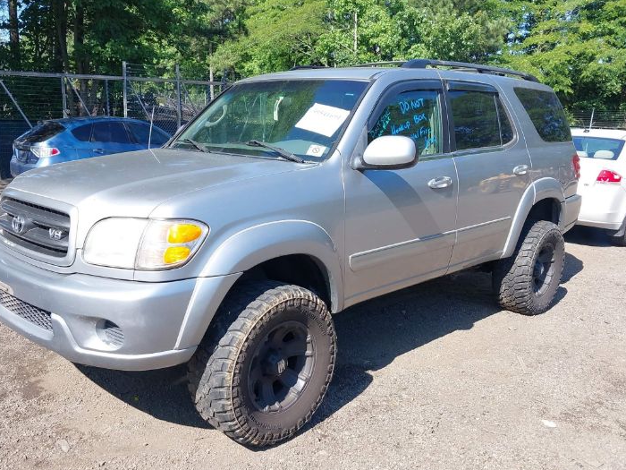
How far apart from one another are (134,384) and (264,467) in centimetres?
125

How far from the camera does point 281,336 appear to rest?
3.33m

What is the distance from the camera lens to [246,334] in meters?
3.02

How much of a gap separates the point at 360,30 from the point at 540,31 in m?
12.0

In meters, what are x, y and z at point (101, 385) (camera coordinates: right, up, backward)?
(-1.37, -0.97, -3.88)

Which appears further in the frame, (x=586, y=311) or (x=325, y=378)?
(x=586, y=311)

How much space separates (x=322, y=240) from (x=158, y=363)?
111cm

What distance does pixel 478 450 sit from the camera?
3.33m

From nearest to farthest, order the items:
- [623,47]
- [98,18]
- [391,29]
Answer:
1. [98,18]
2. [391,29]
3. [623,47]

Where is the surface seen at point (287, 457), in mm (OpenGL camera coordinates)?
(-136, -1182, -3212)

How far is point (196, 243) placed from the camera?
9.43ft

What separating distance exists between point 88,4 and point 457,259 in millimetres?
16950

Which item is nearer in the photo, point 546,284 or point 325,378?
point 325,378

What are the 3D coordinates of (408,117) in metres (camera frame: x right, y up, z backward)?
(0.65, 0.80, -4.13)

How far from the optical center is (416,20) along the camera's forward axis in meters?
21.9

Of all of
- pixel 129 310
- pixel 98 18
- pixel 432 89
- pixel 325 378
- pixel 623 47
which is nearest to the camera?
pixel 129 310

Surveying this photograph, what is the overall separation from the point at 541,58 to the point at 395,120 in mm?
27995

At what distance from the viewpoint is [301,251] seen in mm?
3277

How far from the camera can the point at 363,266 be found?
3.73m

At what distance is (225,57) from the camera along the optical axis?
101 feet

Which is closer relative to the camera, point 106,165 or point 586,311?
point 106,165

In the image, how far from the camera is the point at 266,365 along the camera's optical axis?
3260mm

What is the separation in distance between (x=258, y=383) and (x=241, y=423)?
28 centimetres
